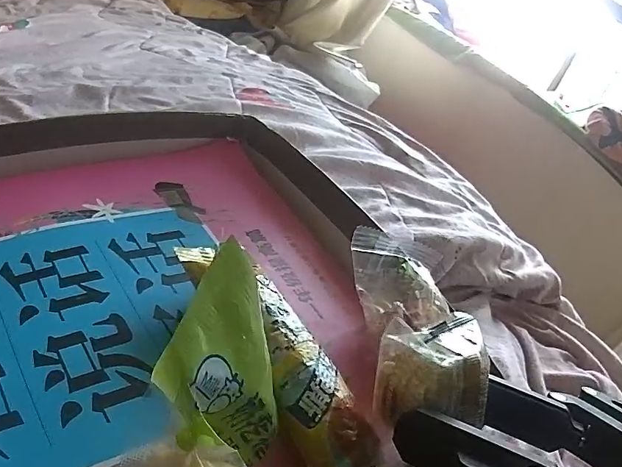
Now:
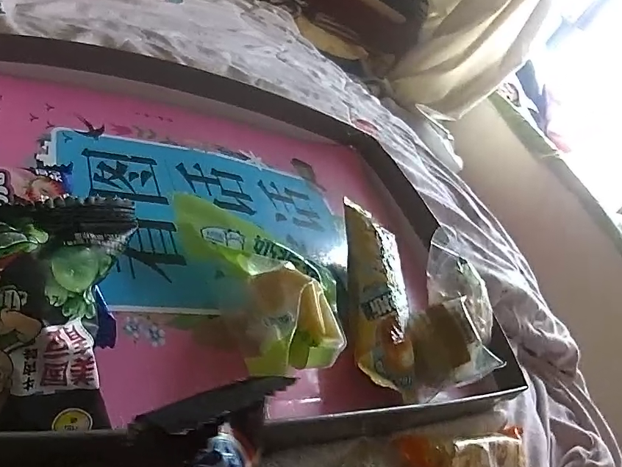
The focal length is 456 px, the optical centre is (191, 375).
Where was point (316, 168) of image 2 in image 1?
[189, 185]
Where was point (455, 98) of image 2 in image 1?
[352, 25]
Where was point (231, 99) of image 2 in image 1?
[67, 140]
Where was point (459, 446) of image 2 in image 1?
out of view
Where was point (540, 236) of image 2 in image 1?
[479, 138]
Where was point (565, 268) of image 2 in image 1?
[513, 163]
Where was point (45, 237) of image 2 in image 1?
out of view
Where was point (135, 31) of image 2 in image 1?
out of view
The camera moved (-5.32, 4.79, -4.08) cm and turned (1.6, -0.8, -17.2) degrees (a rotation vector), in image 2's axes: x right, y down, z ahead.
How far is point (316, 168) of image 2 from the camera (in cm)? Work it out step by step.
Same point in image 1: (189, 185)
Lens distortion: too large to triangulate
Estimated depth ≈ 28.1 cm
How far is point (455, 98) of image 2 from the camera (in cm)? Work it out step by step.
Same point in image 1: (352, 25)
Lens distortion: too large to triangulate
Estimated depth ≈ 121.5 cm
